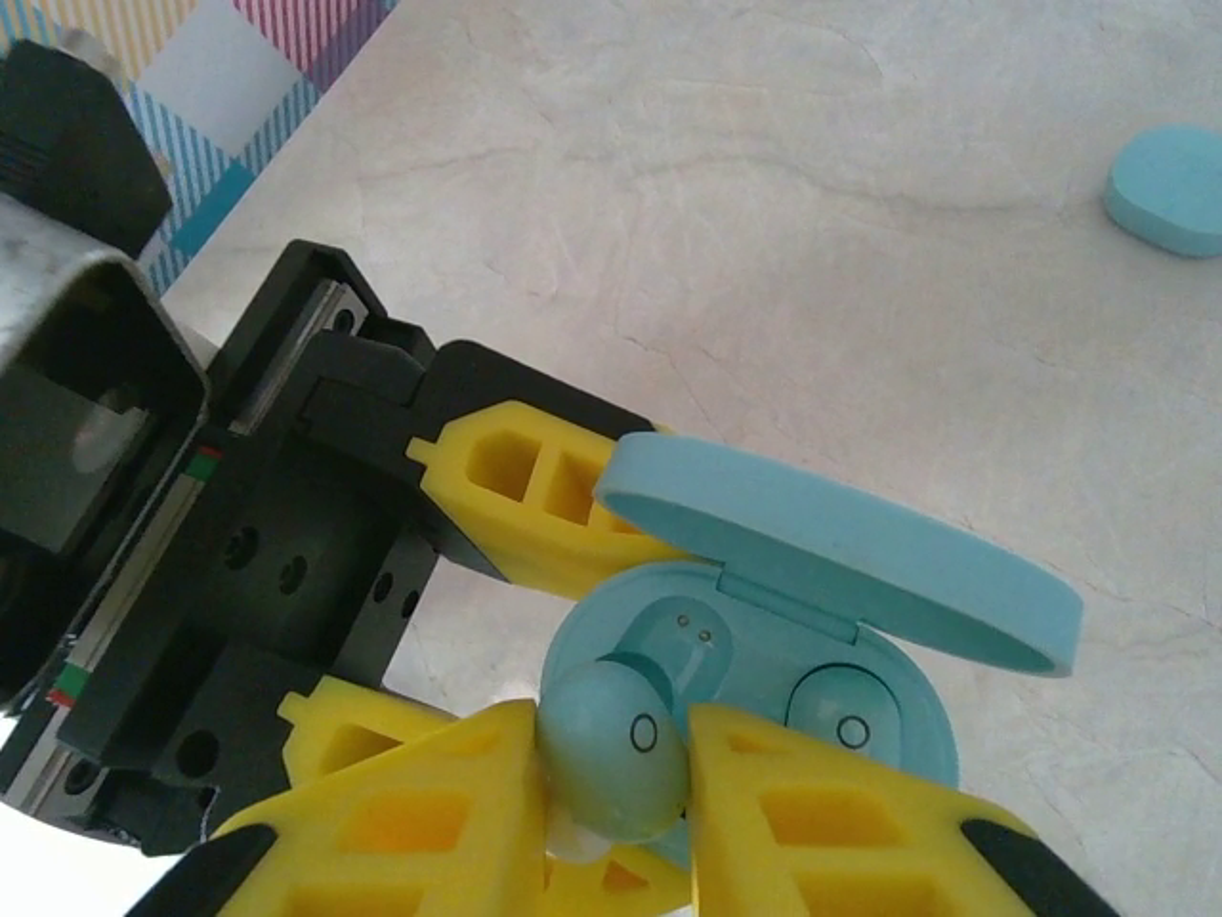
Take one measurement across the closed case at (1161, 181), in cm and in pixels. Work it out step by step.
Real span ≈ 5.0 cm
Endpoints: (1161, 127), (1161, 249)
Span in the image = 249 - 127 = 122 px
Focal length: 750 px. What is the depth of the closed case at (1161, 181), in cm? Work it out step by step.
Distance from the camera = focal length * real span / span in the image = 750 * 5.0 / 122 = 30.7 cm
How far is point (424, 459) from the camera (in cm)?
11.3
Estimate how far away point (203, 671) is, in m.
0.109
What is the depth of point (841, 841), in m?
0.071
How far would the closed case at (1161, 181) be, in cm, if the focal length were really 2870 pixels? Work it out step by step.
Distance from the camera = focal length * real span / span in the image = 2870 * 5.0 / 122 = 117.6 cm
